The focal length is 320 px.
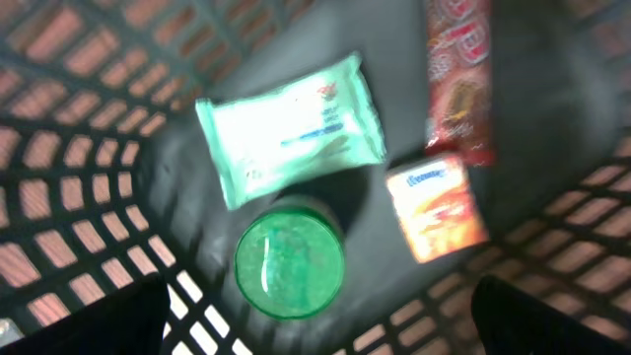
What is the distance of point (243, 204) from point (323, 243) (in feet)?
0.372

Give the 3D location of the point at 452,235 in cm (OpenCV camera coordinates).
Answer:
(9.8, 4.2, 23.4)

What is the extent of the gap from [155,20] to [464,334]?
256mm

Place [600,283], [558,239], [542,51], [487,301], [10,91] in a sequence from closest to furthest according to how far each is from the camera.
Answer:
1. [487,301]
2. [10,91]
3. [600,283]
4. [558,239]
5. [542,51]

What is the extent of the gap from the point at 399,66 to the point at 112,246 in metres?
0.244

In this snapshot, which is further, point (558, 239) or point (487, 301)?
point (558, 239)

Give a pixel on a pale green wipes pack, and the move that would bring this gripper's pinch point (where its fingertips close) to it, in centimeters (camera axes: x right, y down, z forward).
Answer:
[291, 128], offset (-2.0, -7.0, 14.3)

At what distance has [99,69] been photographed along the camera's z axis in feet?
0.535

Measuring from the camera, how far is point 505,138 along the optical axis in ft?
0.831

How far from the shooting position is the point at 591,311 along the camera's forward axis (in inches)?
6.65

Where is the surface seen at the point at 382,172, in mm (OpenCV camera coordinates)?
(51, -5, 260)

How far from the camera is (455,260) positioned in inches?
10.21

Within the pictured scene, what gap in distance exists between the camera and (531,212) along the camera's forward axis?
25.4cm

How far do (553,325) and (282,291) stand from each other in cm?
13.8

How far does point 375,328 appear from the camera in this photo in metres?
0.257

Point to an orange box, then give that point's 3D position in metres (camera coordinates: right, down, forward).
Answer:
[437,209], at (0.086, 0.023, 0.234)

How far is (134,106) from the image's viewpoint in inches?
8.20

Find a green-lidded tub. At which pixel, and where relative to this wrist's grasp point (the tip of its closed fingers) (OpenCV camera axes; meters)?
[289, 266], offset (-0.015, 0.016, 0.083)

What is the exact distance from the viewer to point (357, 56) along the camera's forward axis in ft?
0.825

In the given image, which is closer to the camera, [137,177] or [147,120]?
[147,120]

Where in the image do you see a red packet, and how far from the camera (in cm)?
(458, 73), 24.1 cm
